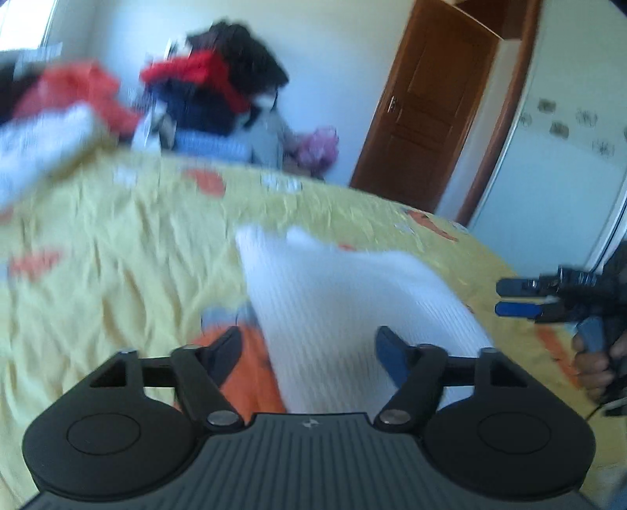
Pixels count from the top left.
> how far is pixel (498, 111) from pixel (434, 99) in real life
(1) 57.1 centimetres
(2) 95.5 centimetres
1
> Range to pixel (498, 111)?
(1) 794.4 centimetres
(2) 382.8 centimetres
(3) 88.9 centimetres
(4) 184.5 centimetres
4
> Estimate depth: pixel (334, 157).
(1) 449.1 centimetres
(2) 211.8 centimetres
2
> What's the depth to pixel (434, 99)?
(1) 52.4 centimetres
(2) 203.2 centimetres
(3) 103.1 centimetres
2
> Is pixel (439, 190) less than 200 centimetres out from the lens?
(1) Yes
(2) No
2
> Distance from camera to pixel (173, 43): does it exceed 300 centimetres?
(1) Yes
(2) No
2
